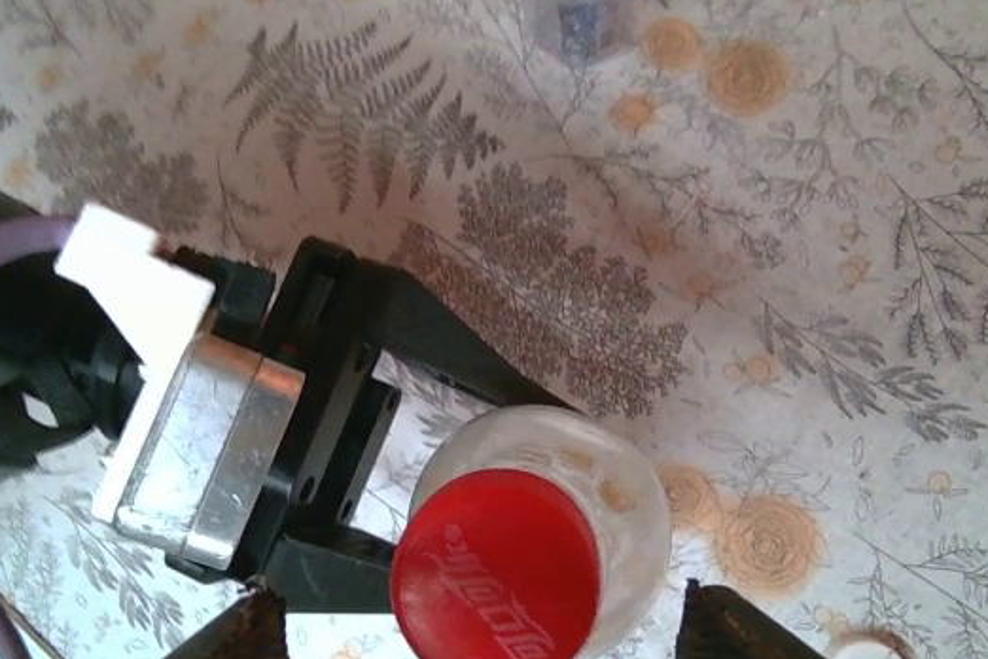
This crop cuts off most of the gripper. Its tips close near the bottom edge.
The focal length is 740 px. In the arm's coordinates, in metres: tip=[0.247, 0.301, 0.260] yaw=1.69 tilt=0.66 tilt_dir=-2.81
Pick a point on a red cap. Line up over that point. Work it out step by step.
Red cap: pixel (494, 567)
Spot straight below the gripper: (489, 623)
Gap right in the picture ≈ 0.001 m
Gap up in the picture ≈ 0.007 m
Picture right, in the arm's axes = (cos(yaw), sin(yaw)) = (cos(1.69), sin(1.69)) = (-0.119, 0.993)
Picture up, in the arm's axes = (-sin(yaw), cos(yaw)) = (-0.993, -0.119)
Move = gap right × picture right + gap up × picture up = 0.001 × (-0.119, 0.993) + 0.007 × (-0.993, -0.119) = (-0.007, 0.000) m
Goal = tip + move = (0.247, 0.301) + (-0.007, 0.000) = (0.240, 0.301) m
Distance to move = √((-0.007)² + 0.000²) = 0.007 m
Already lined up (within 0.02 m)? 0.007 < 0.02, so yes
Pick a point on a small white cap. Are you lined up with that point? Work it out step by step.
Small white cap: pixel (865, 658)
Spot straight below the gripper: (489, 623)
Gap right in the picture ≈ 0.119 m
Gap up in the picture ≈ -0.049 m
Picture right, in the arm's axes = (cos(yaw), sin(yaw)) = (cos(1.69), sin(1.69)) = (-0.119, 0.993)
Picture up, in the arm's axes = (-sin(yaw), cos(yaw)) = (-0.993, -0.119)
Move = gap right × picture right + gap up × picture up = 0.119 × (-0.119, 0.993) + (-0.049) × (-0.993, -0.119) = (0.034, 0.124) m
Goal = tip + move = (0.247, 0.301) + (0.034, 0.124) = (0.281, 0.425) m
Distance to move = √(0.034² + 0.124²) = 0.129 m
Lined up (within 0.02 m)? 0.129 ≥ 0.02, so no
